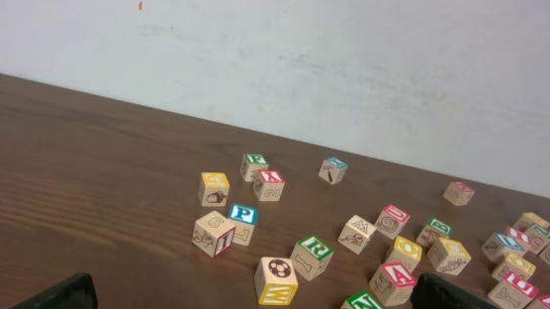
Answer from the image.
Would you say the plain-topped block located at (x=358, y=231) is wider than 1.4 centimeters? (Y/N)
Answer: Y
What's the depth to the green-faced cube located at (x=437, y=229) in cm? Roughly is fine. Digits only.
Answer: 41
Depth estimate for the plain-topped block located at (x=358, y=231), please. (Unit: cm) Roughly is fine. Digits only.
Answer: 37
